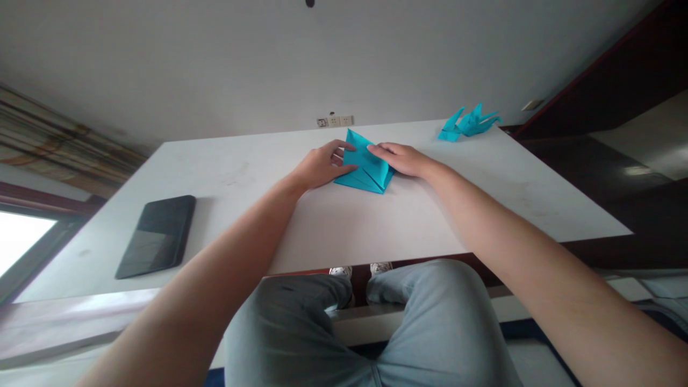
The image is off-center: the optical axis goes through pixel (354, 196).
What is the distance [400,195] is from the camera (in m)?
0.308

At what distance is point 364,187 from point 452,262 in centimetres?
34.0

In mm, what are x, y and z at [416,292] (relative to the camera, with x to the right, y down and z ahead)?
(156, 323, 422)

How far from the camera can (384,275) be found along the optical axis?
0.667 meters

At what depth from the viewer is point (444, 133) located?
1.319 ft

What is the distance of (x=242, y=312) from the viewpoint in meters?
0.338

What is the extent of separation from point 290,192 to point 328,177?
0.083 metres

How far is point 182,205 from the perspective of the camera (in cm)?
29.3

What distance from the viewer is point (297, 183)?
26.6 cm

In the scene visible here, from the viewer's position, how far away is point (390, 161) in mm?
310

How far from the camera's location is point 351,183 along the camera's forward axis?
12.93 inches

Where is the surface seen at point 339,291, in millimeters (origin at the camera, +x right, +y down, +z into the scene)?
(-61, 487, 642)

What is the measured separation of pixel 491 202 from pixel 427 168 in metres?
0.115

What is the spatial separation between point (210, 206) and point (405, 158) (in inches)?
14.97

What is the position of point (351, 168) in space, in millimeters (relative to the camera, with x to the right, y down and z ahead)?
(-7, -76, 342)

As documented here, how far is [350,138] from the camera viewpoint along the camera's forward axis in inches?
13.40

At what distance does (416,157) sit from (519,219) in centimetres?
18.9
